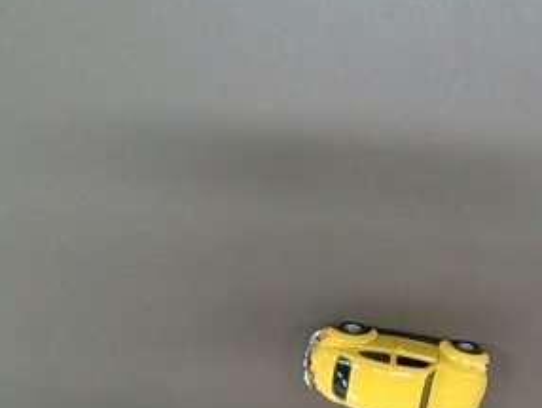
Could you estimate how far the point at (x=10, y=105) is from the camera?
442mm.
Let me check the distance from the point at (x=114, y=226) to the point at (x=226, y=260).
68mm.
How much distance separates the camera from the point at (x=326, y=281)?
435mm.
Along the viewing direction, how far away is the point at (x=156, y=46)?
421mm.
What is the distance between the point at (x=156, y=46) and the point at (x=10, y=105), measured point to point?
91mm.
